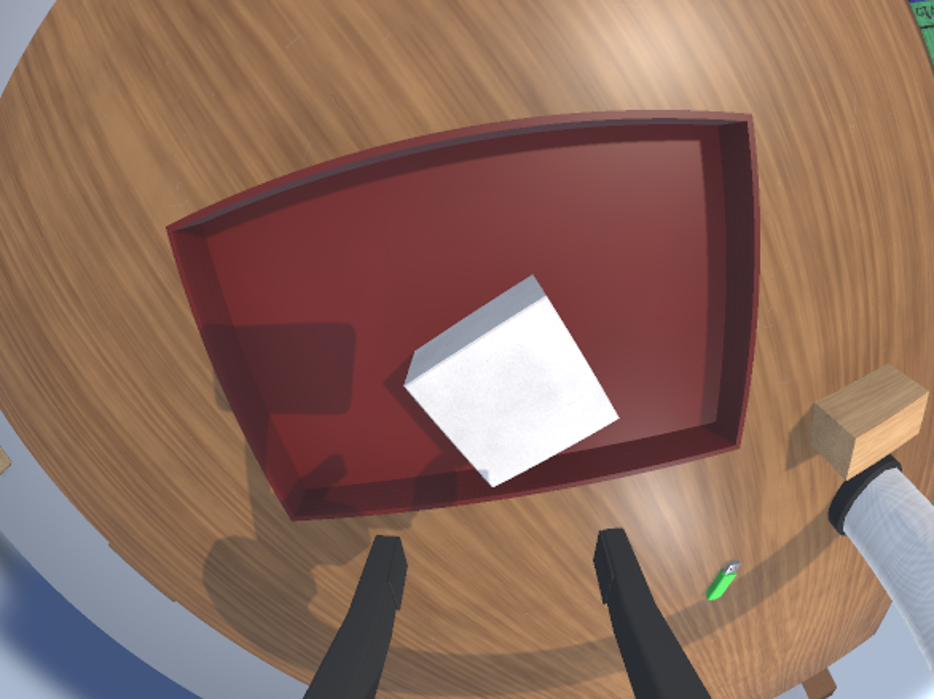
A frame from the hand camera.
in-plane offset from the tool axis to the box near 509,384 - 0.2 inches right, 0.6 inches up
TCP correction for the tray near 450,244 - 0.8 inches left, 2.5 inches up
jaw alignment to the spot at pixel 338,75 - 2.7 inches left, 5.8 inches up
vertical error from the gripper's centerline to the spot at pixel 74,370, wrist view - 0.3 inches up
finger-to-plug near 722,580 gap - 12.0 inches
TCP to the tray near 450,244 along tool axis - 4.3 inches
fingertip aim correction toward the spot at pixel 180,545 - 10.6 inches left, 6.3 inches down
gripper lateral delta to the block near 867,419 - 9.5 inches right
